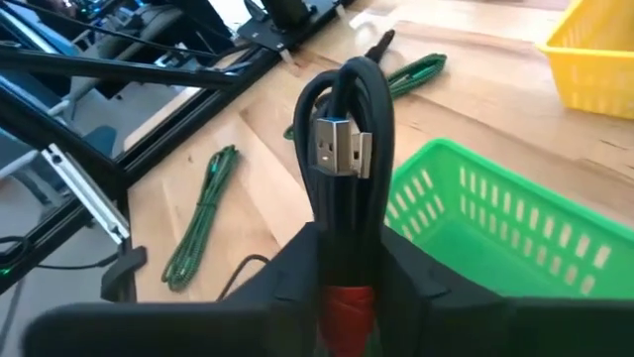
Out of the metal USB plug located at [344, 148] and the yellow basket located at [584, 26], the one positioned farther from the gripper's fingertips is the yellow basket.
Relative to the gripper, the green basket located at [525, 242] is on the right.
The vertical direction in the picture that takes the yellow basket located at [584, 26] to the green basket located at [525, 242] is down.
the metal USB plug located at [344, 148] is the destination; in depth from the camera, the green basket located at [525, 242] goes closer
